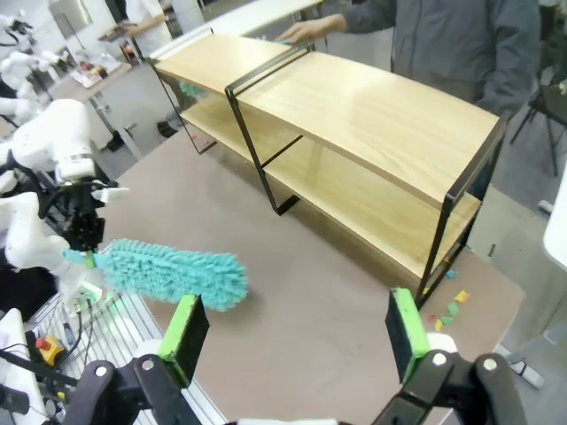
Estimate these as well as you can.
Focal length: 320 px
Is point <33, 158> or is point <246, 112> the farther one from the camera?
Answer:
point <246, 112>
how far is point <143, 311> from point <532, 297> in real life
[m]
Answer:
1.694 meters
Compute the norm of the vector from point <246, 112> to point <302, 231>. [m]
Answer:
0.353 meters
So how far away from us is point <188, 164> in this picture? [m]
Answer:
1.008 meters
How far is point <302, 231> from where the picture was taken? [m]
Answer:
0.750 meters
